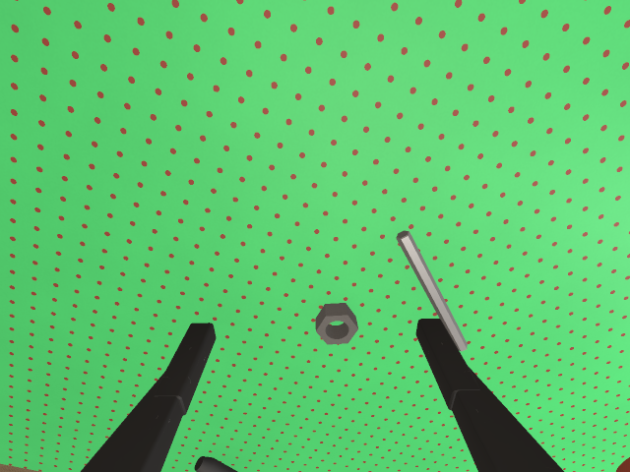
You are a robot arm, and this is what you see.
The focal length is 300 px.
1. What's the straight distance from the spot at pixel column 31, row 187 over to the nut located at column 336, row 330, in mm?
131 millimeters
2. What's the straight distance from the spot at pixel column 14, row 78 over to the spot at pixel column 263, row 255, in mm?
97 millimeters
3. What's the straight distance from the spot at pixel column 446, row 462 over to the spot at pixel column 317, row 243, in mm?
176 millimeters
